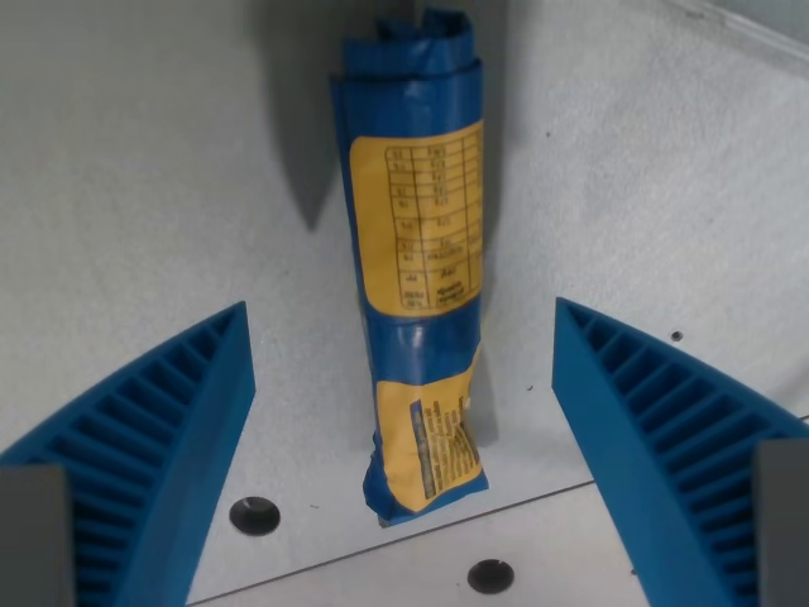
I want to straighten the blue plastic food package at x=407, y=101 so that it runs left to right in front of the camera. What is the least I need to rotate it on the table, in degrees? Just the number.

86

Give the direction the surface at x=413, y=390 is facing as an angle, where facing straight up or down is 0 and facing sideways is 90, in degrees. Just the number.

8

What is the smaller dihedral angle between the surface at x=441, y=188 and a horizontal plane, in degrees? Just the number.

15

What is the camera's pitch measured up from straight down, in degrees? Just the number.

28

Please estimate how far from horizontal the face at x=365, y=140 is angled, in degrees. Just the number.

38

